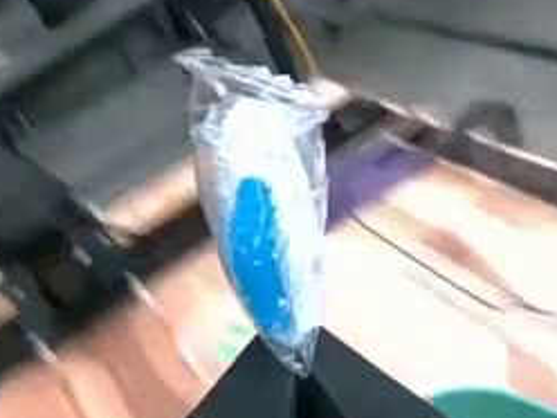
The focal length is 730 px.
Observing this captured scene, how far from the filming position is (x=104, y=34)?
1097mm

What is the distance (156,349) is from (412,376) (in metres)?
0.23

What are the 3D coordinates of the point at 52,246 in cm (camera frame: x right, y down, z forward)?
(-21.6, 3.5, 68.5)

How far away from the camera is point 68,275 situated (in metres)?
0.69

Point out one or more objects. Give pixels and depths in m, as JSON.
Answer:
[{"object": "wrapped blue toothbrush", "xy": [259, 239], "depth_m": 0.092}]

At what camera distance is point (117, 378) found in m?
0.62

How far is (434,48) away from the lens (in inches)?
116.15

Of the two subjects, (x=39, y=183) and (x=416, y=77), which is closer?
(x=39, y=183)

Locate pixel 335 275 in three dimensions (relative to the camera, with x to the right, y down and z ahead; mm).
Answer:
(47, 56, 625)

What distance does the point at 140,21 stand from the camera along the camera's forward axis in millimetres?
1125

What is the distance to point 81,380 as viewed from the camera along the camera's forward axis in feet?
2.07

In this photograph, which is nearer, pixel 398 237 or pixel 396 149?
pixel 398 237

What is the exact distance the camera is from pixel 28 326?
0.69 metres

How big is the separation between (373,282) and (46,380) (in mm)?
308

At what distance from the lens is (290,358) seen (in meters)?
0.09

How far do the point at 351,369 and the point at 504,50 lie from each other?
2.82m

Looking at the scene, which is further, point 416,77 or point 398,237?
point 416,77

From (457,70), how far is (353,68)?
489 millimetres
